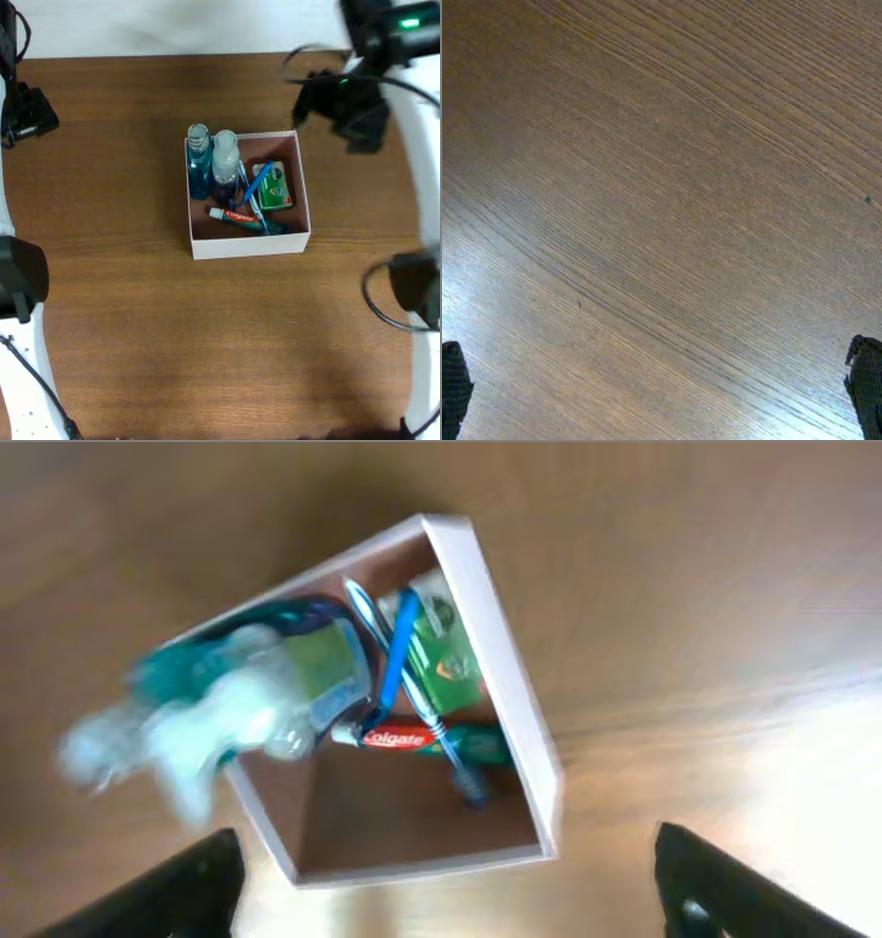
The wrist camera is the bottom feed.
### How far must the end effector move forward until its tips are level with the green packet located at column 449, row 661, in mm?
201 mm

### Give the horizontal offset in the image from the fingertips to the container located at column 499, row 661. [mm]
right 33 mm

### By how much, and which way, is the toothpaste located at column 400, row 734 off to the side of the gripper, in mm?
left 28 mm

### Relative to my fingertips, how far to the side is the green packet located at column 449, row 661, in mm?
right 6 mm

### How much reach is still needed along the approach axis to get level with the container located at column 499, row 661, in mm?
157 mm

